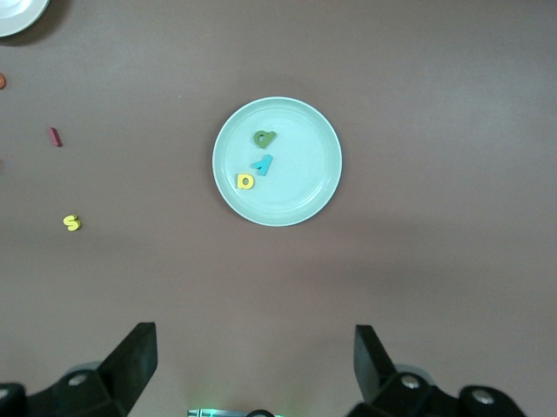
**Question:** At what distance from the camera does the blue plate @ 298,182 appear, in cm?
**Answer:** The camera is 54.7 centimeters from the blue plate @ 298,182.

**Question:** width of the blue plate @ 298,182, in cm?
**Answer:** My estimate is 19.8 centimeters.

